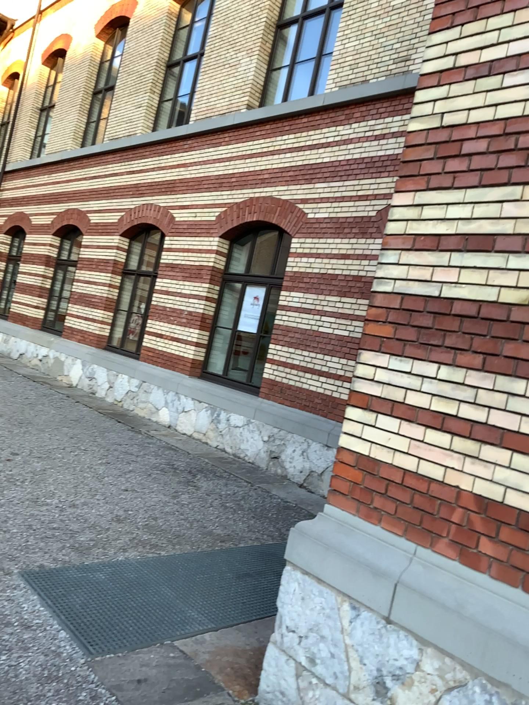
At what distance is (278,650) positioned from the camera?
9.11 feet

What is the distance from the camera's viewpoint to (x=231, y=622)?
352cm

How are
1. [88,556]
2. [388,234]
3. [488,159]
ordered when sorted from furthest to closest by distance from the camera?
[88,556] > [388,234] > [488,159]

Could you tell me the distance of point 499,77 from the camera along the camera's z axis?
99.6 inches

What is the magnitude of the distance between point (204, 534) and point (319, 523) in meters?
2.33

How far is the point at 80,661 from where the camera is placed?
9.34ft

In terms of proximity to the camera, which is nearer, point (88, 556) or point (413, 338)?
point (413, 338)

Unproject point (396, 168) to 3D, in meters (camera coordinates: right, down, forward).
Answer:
(0.66, -0.88, 2.88)

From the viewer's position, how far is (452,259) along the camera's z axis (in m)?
2.56

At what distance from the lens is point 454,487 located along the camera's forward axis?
7.83ft

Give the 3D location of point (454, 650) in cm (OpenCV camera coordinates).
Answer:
(72, 115, 218)

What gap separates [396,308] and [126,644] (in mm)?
2222

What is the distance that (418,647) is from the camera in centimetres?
230

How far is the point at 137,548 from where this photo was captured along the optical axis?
4371mm

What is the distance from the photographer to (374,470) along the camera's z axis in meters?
2.69

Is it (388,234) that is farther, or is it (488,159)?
(388,234)

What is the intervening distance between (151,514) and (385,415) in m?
2.85

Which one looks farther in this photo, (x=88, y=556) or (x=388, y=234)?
(x=88, y=556)

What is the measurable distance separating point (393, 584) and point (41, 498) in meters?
3.29

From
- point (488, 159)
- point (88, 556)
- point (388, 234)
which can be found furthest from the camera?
point (88, 556)

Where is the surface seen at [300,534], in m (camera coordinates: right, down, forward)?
(0.18, 0.92, 2.82)

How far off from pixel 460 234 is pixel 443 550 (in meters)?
1.35

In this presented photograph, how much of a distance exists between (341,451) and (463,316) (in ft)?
2.89
